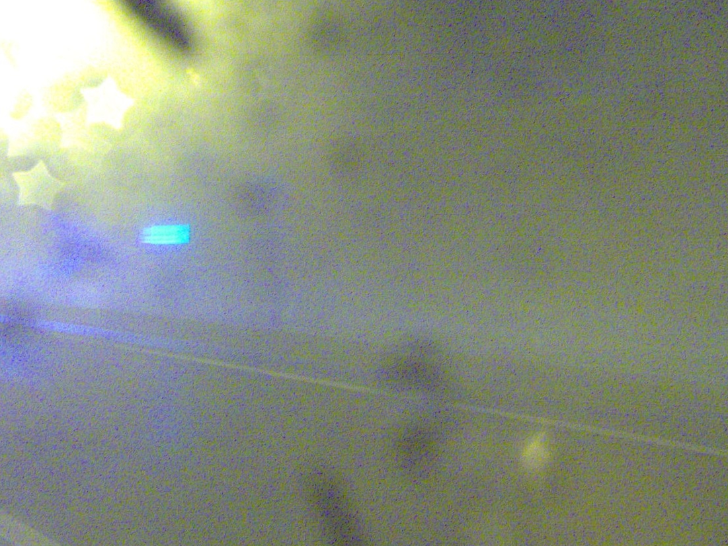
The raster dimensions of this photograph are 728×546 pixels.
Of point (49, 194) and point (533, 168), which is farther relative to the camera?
point (49, 194)

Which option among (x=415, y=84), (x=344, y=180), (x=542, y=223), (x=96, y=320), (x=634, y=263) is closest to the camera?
(x=634, y=263)

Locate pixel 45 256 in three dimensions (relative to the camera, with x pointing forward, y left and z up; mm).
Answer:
(12664, 6357, 314)

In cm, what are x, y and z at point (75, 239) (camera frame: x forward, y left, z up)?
(1206, 547, 60)

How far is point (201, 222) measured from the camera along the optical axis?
1000 cm

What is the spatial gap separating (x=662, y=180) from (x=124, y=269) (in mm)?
8428

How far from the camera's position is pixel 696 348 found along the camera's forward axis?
19.8ft

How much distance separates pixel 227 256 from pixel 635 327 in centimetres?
562

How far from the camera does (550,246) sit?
6.85m

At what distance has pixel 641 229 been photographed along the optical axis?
6.36 metres

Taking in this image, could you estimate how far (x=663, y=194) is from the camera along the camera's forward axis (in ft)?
20.5

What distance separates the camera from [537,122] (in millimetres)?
6837

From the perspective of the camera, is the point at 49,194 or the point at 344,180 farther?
the point at 49,194

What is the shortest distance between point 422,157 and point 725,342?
3.49m

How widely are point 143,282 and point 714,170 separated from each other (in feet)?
27.4

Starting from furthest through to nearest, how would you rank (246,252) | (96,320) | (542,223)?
(96,320) > (246,252) > (542,223)

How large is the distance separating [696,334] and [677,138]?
1.69m

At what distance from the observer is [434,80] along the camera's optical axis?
7479 millimetres

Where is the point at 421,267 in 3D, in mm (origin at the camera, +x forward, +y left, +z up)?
(7692, -651, 69)

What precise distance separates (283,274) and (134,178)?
383cm

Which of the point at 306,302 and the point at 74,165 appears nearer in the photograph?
the point at 306,302

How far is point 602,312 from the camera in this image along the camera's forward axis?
6.54 meters

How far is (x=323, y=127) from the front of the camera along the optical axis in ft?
27.7
